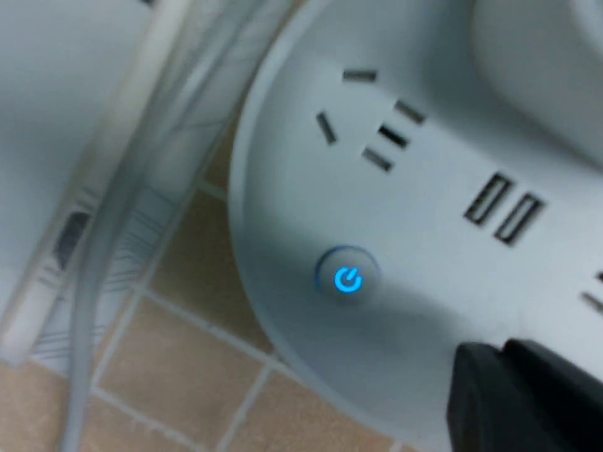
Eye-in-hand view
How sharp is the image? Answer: Somewhat soft and blurry
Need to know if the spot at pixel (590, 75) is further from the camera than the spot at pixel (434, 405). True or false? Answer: False
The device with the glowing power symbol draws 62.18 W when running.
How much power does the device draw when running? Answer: The device draws 62.18 W when running.
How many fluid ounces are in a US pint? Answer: 16 US fluid ounces
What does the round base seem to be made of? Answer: Light grey plastic
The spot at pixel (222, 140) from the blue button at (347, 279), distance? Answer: 0.058 metres
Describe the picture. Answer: A rounded, light-coloured device with a glowing blue power symbol and dark slots sits on a brown tiled surface, with a pale tube to the left and a dark object at the lower right.
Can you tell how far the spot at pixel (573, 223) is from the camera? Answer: 0.137 metres
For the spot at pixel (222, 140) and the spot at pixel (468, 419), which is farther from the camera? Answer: The spot at pixel (222, 140)
